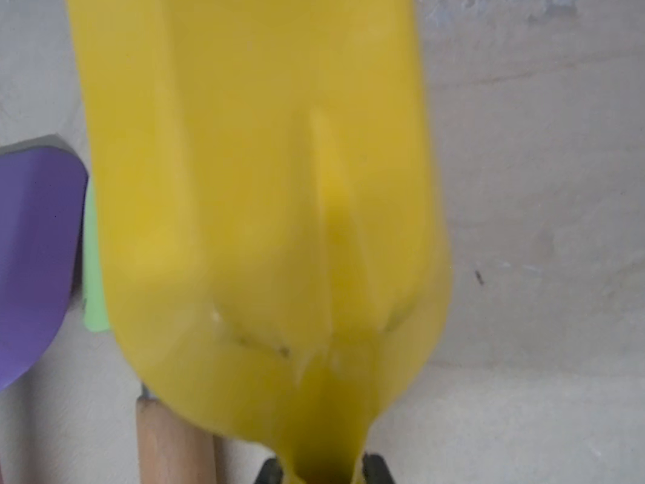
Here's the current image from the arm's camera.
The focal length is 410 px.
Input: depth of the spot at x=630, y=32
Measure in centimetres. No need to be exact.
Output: 14 centimetres
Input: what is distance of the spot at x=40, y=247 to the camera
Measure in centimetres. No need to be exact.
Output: 14 centimetres
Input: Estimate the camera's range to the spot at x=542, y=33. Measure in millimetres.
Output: 146 millimetres
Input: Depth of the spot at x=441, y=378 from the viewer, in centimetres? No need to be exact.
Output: 14 centimetres
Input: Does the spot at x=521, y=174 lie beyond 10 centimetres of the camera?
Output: yes
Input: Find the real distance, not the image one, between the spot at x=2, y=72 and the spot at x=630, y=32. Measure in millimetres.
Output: 243 millimetres
